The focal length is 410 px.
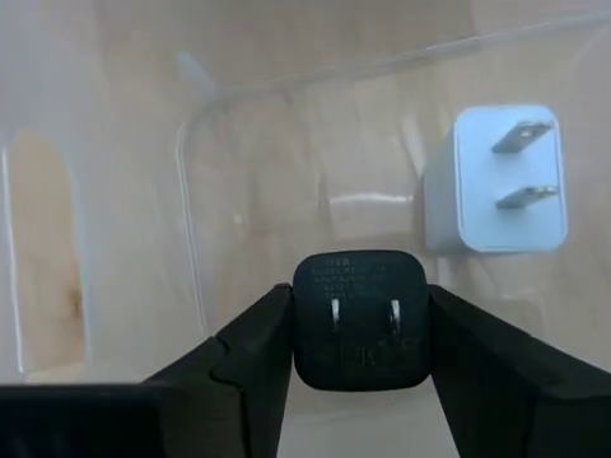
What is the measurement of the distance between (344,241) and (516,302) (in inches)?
2.43

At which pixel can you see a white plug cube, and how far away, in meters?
[508, 180], 0.094 meters

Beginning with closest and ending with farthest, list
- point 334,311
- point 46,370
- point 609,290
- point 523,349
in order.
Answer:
point 523,349, point 334,311, point 609,290, point 46,370

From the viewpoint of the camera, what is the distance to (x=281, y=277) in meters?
0.148

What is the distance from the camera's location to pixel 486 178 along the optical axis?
9.5 centimetres

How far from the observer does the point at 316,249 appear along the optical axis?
0.482 feet

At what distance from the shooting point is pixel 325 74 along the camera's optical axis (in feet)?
0.501

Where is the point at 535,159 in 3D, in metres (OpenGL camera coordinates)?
(0.052, 0.016, -0.092)

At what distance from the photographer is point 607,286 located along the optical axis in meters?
0.134

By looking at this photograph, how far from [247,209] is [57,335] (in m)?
0.086

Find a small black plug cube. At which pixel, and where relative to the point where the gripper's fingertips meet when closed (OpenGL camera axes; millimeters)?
[360, 304], offset (-2, 3, 21)

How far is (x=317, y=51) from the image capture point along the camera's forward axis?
15.4 centimetres

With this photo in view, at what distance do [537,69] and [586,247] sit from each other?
65 mm

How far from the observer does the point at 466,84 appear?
14.6 centimetres

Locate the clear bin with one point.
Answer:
(224, 153)

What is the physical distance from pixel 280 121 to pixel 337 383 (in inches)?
3.92

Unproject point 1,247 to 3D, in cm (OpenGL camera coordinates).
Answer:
(-11.8, -0.7, -16.2)

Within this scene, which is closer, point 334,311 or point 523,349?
point 523,349

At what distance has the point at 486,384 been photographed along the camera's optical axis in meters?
0.069

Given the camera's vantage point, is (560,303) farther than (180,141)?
No
